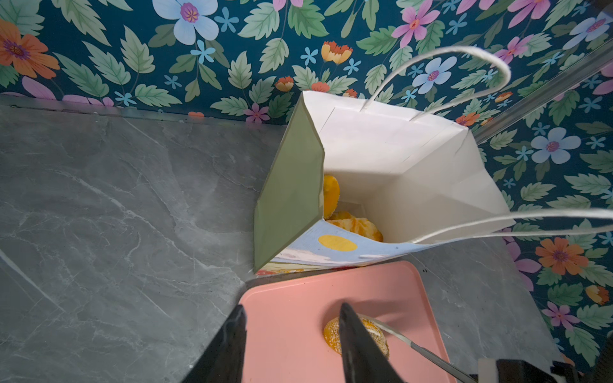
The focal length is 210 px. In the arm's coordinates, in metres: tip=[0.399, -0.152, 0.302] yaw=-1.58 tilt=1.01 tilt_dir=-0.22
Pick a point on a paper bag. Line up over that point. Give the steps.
Paper bag: pixel (382, 149)
Going straight down, the gripper lands at: (233, 322)
Gap right in the picture ~ 0.147 m
Gap up in the picture ~ 0.182 m
Picture right, in the arm's axes = (cos(yaw), sin(yaw)) = (cos(-1.58), sin(-1.58)) = (-0.009, -1.000)
Picture up, in the arm's axes = (-sin(yaw), cos(yaw)) = (1.000, -0.009)
Move = gap right * picture right + gap up * picture up = 0.147 * (-0.009, -1.000) + 0.182 * (1.000, -0.009) = (0.181, -0.149) m
Goal = tip + move = (0.399, -0.152) + (0.181, -0.149) = (0.580, -0.301) m
Distance to move = sqrt(0.181**2 + (-0.149)**2) = 0.234 m
Lined up before moving (within 0.02 m)? 0.234 >= 0.02, so no
